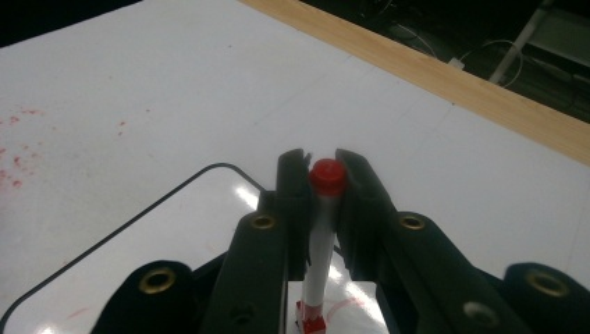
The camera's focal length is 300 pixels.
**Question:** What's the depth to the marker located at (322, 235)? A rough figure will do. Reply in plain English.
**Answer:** Maybe 97 millimetres.

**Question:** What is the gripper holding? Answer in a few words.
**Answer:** A white marker with a red end

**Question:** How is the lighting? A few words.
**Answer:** Dim, with some glossy reflections

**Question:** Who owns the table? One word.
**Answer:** Unknown

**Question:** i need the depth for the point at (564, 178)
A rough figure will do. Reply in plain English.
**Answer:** 241 millimetres.

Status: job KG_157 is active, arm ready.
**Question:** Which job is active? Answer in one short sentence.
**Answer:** The active job is KG_157.

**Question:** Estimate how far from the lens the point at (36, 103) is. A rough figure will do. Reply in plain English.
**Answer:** It's about 268 millimetres away.

